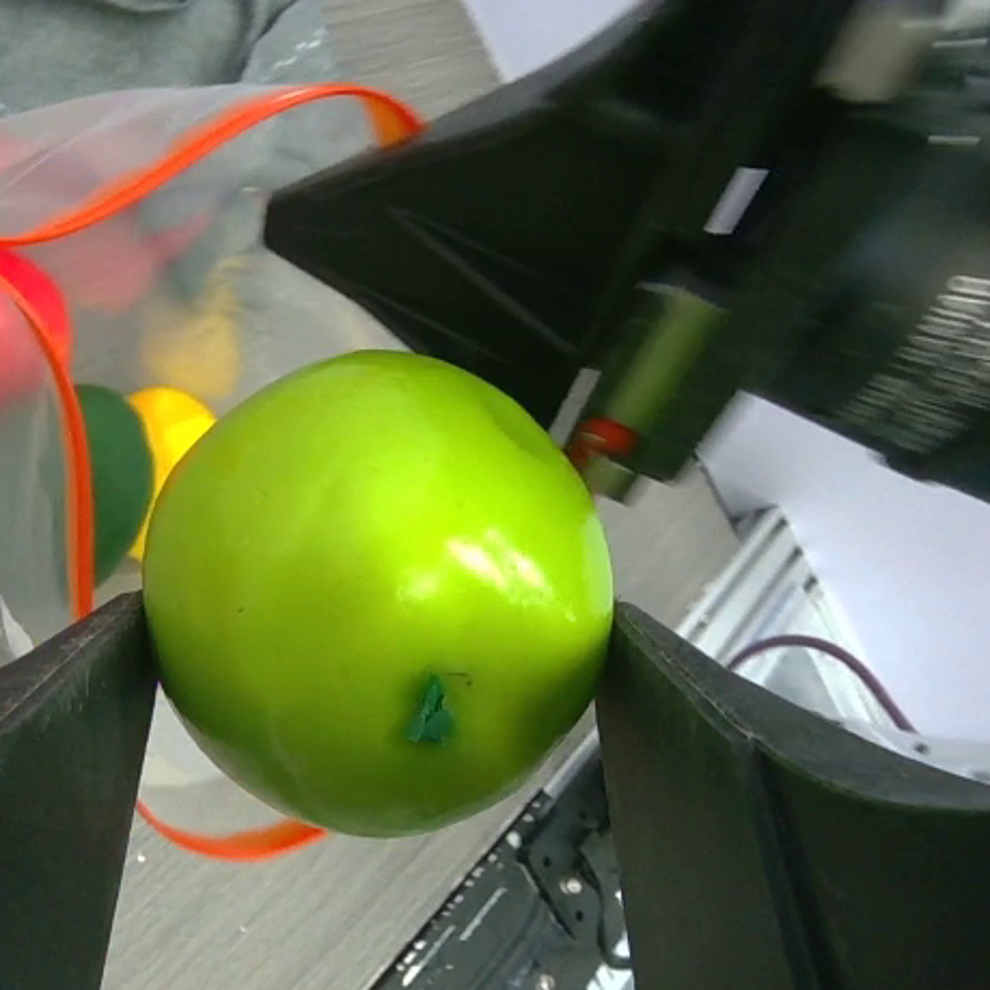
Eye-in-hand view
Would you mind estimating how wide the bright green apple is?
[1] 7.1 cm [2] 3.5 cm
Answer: 1
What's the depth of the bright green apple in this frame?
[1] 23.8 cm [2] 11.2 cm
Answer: 2
